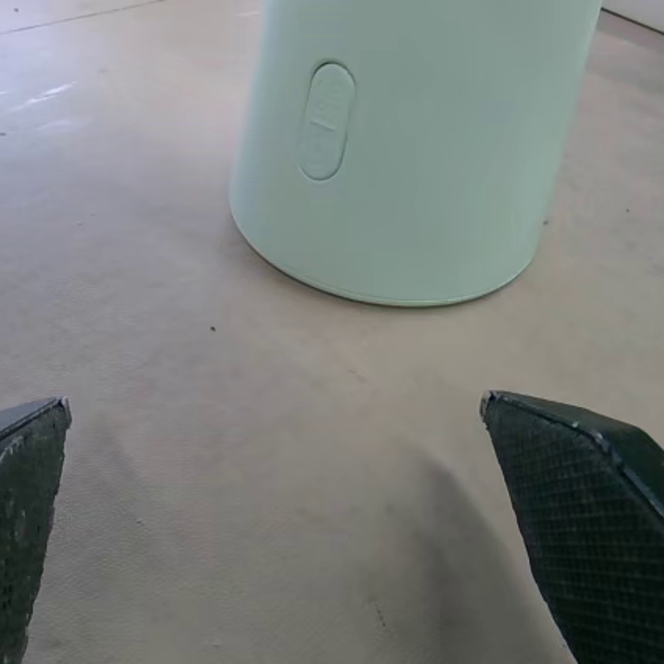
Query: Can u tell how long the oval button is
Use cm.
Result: 2.3 centimeters
